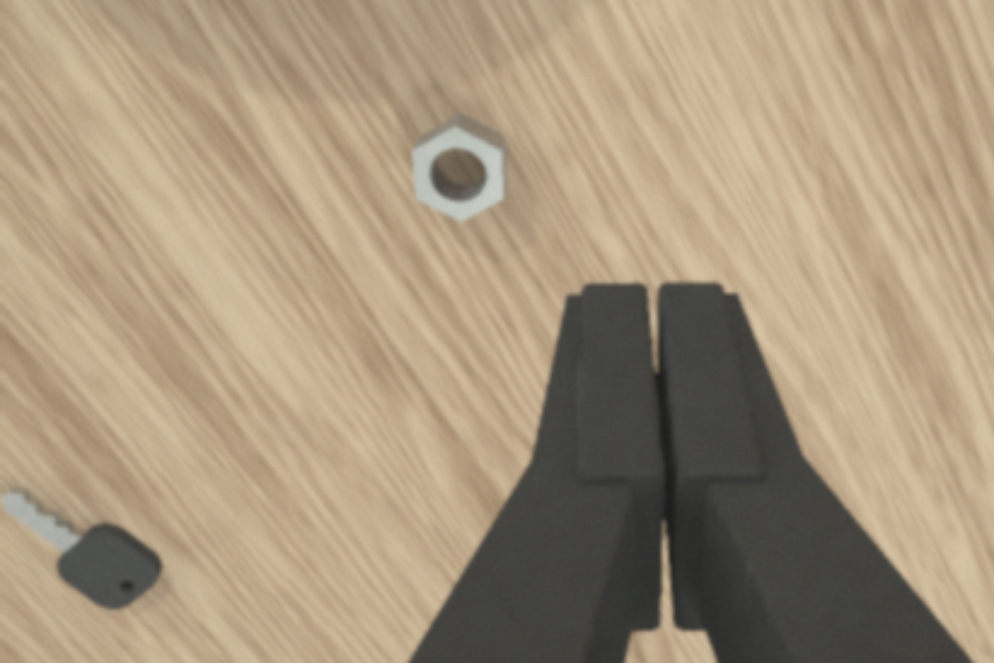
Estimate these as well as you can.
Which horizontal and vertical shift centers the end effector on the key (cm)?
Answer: left 14 cm, then down 14 cm
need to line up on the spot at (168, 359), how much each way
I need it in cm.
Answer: left 11 cm, then down 8 cm
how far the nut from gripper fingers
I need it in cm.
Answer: 13 cm
